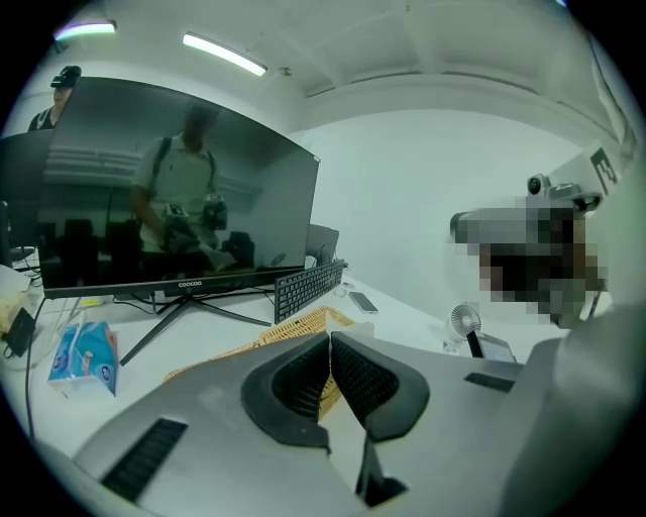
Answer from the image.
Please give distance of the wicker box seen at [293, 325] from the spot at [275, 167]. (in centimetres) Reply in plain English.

Straight line: 34.8 cm.

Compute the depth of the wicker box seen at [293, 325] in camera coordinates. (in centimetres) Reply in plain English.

About 24.5 cm from the camera.

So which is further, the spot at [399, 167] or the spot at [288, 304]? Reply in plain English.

The spot at [399, 167] is further.

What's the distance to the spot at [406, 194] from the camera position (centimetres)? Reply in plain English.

127.7 cm from the camera.

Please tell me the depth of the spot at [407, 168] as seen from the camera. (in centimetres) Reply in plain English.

Around 126.3 cm.

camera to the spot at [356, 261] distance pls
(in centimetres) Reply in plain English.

Somewhere near 157.9 cm.

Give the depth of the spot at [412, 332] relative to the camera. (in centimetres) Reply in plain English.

Maybe 45.5 cm.

